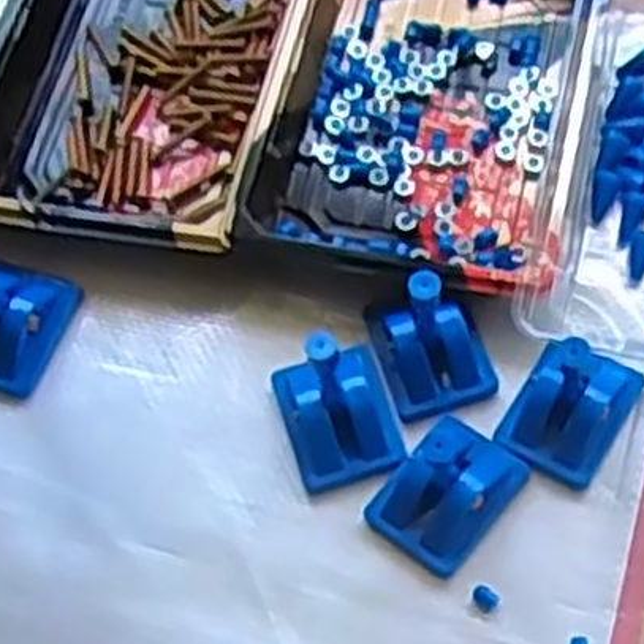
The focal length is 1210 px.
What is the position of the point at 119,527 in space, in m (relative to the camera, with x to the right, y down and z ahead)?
(-0.064, 0.065, 0.385)

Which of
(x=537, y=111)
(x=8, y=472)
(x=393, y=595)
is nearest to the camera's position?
(x=393, y=595)

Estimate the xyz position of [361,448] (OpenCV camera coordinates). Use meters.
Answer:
(0.012, 0.040, 0.380)

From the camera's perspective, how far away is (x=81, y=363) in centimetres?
42.0

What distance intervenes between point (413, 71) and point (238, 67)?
6.6cm

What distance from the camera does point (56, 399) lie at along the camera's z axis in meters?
0.41

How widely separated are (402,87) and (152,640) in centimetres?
21.8

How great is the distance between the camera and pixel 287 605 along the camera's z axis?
1.193ft

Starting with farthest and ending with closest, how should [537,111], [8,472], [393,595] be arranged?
1. [537,111]
2. [8,472]
3. [393,595]

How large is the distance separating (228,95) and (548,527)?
0.20 metres

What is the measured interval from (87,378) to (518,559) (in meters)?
0.16

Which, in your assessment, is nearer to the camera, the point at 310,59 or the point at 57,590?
the point at 57,590

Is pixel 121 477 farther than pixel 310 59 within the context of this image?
No

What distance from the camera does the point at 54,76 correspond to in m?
0.49

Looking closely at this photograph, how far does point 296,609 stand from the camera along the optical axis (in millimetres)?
362

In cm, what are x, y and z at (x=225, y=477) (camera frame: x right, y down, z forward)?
(-3.1, 5.0, 38.8)

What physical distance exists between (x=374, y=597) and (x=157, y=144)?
0.19m

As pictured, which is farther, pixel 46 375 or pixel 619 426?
pixel 46 375

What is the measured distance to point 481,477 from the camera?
364mm

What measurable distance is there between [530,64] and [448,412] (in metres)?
0.15

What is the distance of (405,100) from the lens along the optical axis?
17.75 inches

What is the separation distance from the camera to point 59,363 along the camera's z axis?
1.379ft

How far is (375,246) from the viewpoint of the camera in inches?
16.53
